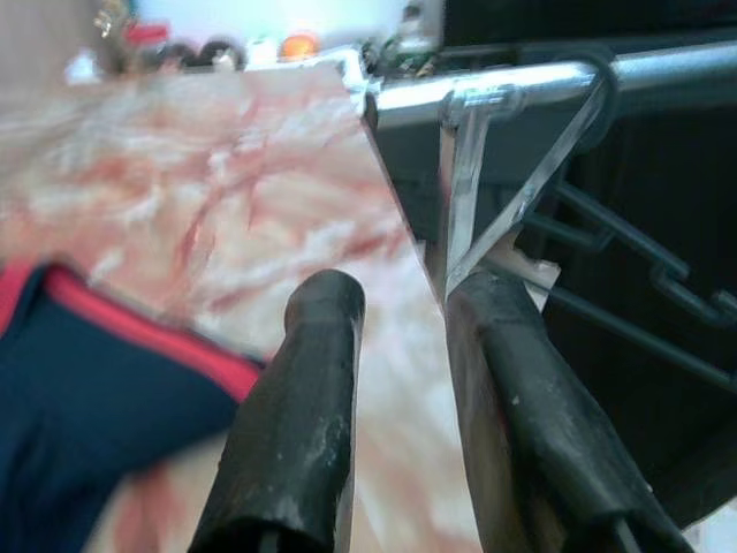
Q: Find which of point (x=12, y=286) and point (x=78, y=210) lies farther from the camera.
A: Point (x=78, y=210) lies farther out.
Q: Which of these is closer to the viewer: point (x=251, y=158) or point (x=499, y=341)?
A: Looks like point (x=499, y=341).
Q: Could you figure out which of point (x=84, y=77) and point (x=259, y=335) is farther away?
A: Point (x=84, y=77) is deeper.
Q: what is distance of point (x=43, y=188) to the camera
(Unit: millimetres)
A: Maybe 375 millimetres.
Q: Checking: how far is point (x=84, y=77) from point (x=259, y=335) in millimetres?
A: roughly 1002 millimetres
